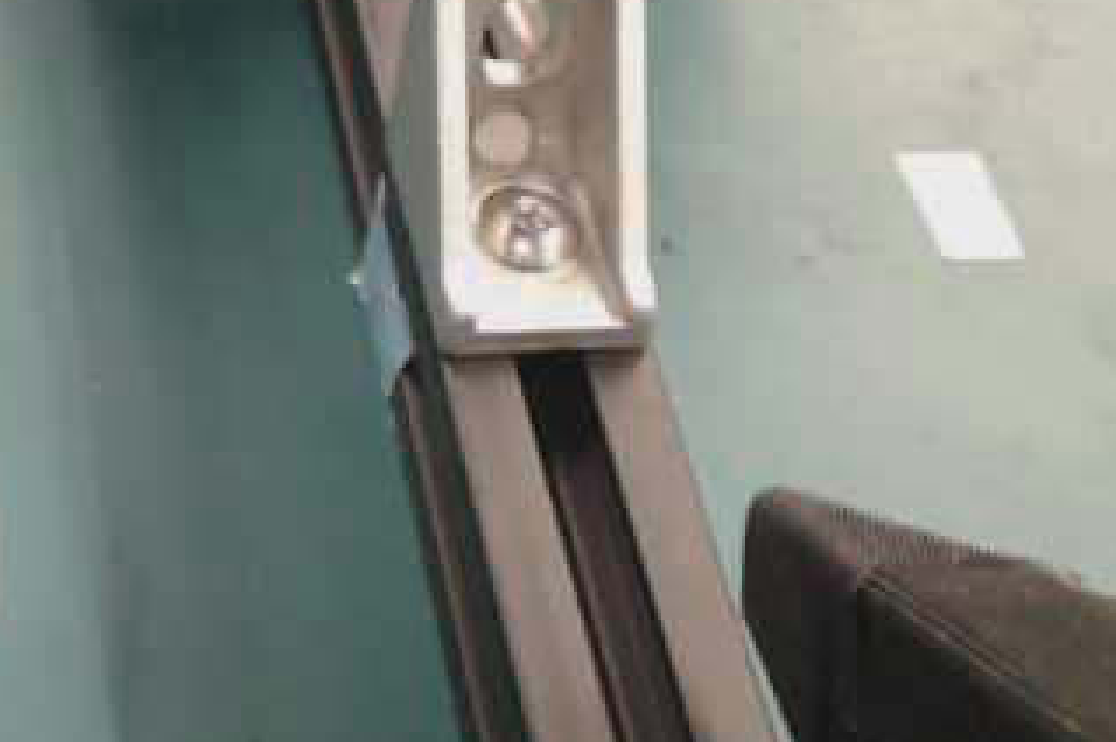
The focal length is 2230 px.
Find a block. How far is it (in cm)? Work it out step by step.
Position in the image: (537, 120)
Endpoints: (389, 129), (645, 124)
Size in the image = sqrt((645 - 389)^2 + (129 - 124)^2) = 256 px
Actual size ≈ 2.3 cm
Depth = focal length * actual size / size in the image = 2230 * 2.3 / 256 = 20.0 cm
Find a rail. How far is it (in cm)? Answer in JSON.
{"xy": [634, 733], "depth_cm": 17.3}
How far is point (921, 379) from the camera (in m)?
0.25
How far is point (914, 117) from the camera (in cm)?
27.5
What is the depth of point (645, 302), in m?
0.19
